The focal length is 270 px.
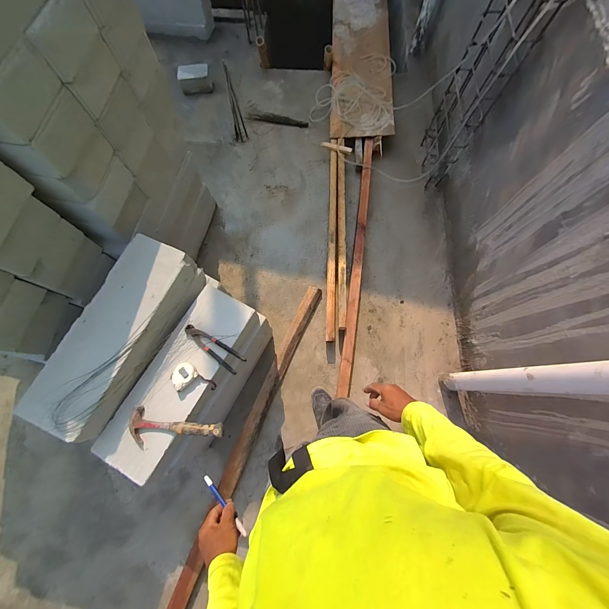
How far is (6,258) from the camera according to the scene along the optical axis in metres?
0.686

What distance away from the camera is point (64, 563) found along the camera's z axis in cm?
117.7

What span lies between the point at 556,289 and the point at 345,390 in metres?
0.854

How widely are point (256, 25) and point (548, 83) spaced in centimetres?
214.7

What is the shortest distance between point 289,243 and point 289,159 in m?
0.606

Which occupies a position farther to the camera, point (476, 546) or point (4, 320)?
point (4, 320)

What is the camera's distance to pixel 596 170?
746 mm

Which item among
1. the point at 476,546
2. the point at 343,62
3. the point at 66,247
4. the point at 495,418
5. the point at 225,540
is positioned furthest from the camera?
the point at 343,62

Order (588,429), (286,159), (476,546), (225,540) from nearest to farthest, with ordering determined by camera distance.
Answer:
(476,546) → (225,540) → (588,429) → (286,159)

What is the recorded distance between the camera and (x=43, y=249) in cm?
77.4

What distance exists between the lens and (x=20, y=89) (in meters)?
0.595

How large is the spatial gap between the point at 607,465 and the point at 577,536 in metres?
0.731

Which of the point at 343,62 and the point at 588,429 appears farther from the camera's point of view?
the point at 343,62

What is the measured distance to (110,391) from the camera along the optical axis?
78.6 centimetres

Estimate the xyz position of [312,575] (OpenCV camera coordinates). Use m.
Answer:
(0.006, 0.218, 0.220)

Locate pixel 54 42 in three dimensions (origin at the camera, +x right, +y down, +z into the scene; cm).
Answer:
(-58.4, -61.1, 63.7)

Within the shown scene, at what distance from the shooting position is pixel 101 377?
30.60 inches

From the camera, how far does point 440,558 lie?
0.604ft

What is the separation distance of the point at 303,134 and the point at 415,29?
1227 millimetres

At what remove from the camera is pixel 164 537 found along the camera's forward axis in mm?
1249

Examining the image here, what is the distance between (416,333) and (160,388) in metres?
1.178

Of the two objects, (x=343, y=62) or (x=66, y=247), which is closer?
(x=66, y=247)

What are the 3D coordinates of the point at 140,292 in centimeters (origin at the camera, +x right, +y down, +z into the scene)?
(-52.3, -3.7, 86.9)
